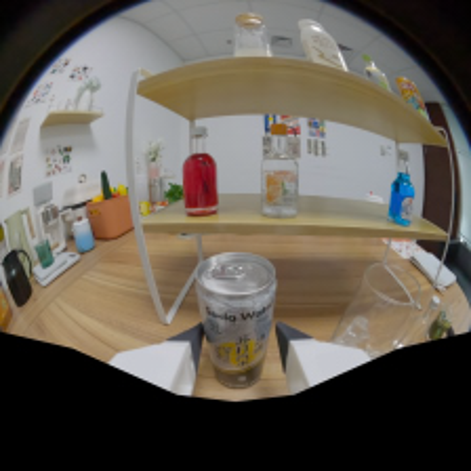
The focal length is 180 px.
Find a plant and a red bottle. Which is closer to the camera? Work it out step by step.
Plant: pixel (173, 194), depth ≈ 130.5 cm
Red bottle: pixel (200, 173), depth ≈ 17.8 cm
Depths: 17.8 < 130.5
Closer to the camera: red bottle
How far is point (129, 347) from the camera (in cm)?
18.7
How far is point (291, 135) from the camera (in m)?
1.685
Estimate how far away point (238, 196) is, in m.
0.325
